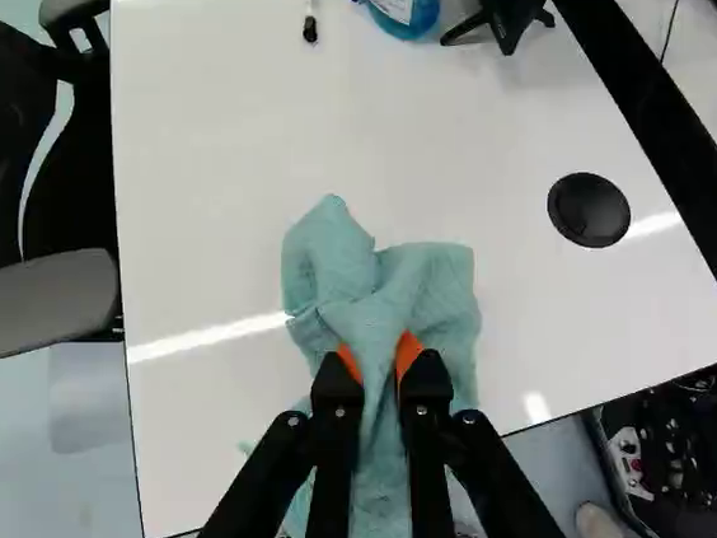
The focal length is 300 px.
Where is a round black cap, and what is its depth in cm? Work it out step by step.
Location: (589, 209)
Endpoints: (558, 180), (618, 240)
Apparent size = √((618 − 558)² + (240 − 180)²) = 85 px
Physical size ≈ 9.0 cm
Depth = focal length × physical size / apparent size = 300 × 9.0 / 85 = 31.8 cm
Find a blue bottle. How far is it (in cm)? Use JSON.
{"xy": [404, 0], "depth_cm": 34.3}
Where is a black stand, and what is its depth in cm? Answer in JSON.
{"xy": [506, 10], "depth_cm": 30.8}
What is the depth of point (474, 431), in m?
0.116
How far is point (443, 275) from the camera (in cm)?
17.5
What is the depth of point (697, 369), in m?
0.287
